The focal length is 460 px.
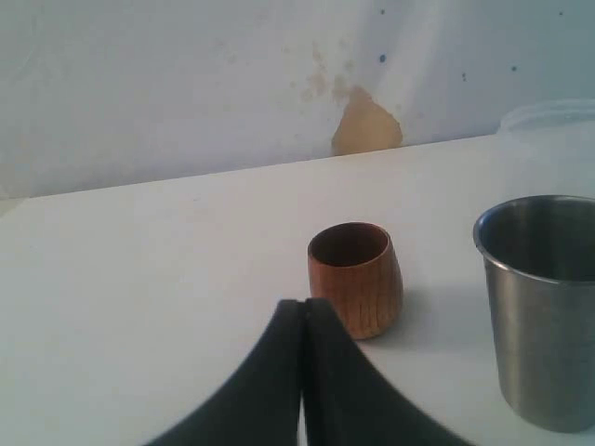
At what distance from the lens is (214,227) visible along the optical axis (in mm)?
578

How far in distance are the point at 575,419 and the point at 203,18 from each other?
0.631m

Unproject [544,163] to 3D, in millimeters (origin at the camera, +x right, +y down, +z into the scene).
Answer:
(305, -49, 567)

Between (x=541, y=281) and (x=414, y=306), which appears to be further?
(x=414, y=306)

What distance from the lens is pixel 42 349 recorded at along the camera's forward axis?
42.1cm

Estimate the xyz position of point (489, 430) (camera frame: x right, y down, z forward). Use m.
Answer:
(0.114, 0.134, 0.272)

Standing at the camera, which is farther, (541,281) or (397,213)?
(397,213)

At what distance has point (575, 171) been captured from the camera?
53.2 cm

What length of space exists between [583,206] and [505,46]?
0.431 m

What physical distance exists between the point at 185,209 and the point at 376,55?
0.347 meters

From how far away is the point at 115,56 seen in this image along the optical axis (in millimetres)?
706

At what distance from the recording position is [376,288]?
1.081 ft

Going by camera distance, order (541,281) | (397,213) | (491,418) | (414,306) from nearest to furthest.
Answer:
(541,281) → (491,418) → (414,306) → (397,213)

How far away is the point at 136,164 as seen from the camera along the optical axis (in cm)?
78.8

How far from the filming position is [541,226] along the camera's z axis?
11.01 inches

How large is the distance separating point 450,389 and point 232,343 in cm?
17.4

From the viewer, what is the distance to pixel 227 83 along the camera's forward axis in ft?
2.296
